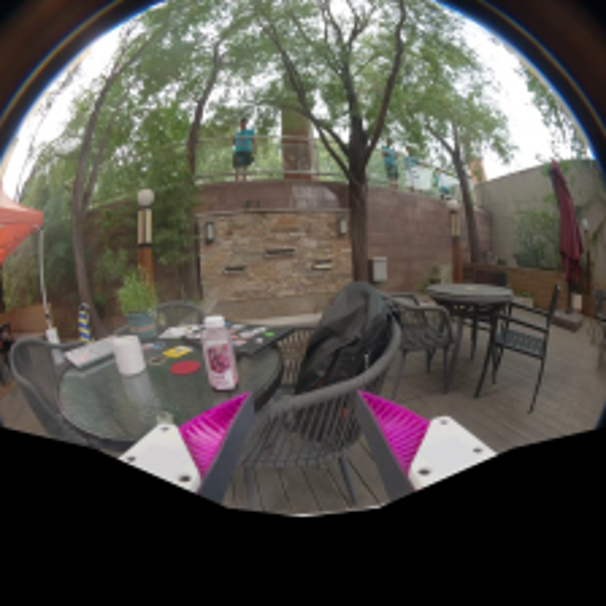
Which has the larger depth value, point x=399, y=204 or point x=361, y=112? Point x=399, y=204.
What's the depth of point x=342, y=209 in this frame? ~3.76 m.
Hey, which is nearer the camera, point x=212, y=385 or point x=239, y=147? Point x=212, y=385.
